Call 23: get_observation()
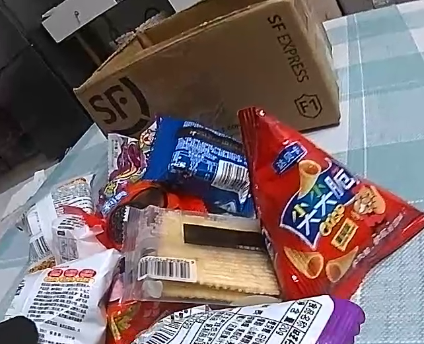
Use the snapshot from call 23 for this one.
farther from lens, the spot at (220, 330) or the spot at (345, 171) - the spot at (345, 171)
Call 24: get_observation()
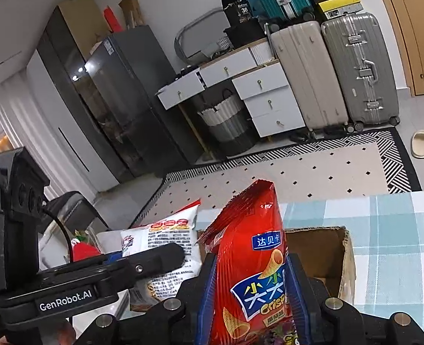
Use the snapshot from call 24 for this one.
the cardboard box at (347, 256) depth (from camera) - 7.1 in
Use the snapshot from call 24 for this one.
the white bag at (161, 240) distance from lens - 7.5 in
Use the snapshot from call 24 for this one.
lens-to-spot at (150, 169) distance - 112.2 in
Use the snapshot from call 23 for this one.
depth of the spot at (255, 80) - 12.6 in
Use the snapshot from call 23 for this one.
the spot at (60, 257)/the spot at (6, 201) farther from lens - the spot at (6, 201)
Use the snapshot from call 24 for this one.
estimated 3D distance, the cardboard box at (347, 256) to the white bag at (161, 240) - 6.8 in
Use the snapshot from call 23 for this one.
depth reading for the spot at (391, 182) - 9.7 in
